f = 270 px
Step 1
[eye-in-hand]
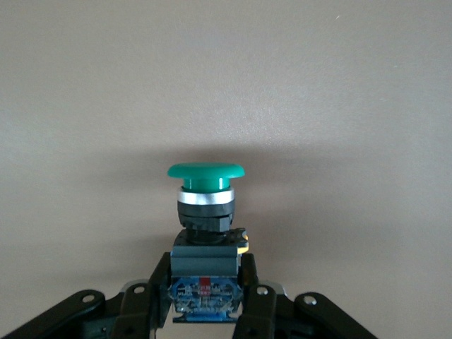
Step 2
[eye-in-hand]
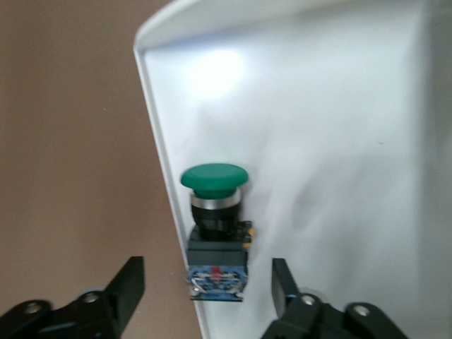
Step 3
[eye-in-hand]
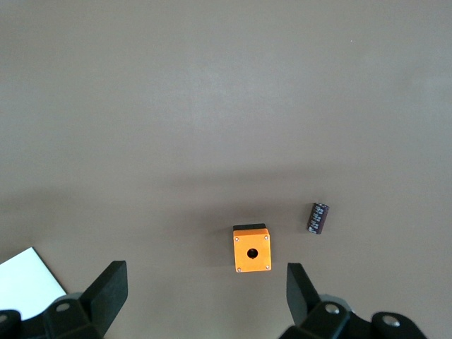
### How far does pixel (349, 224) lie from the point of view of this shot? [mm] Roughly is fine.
597 mm.

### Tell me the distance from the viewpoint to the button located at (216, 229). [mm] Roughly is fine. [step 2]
212 mm.

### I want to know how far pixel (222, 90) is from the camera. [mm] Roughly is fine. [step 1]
198 mm.

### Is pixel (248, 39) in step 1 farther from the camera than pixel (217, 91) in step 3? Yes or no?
No.

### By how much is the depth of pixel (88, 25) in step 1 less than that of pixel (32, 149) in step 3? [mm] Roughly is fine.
379 mm.

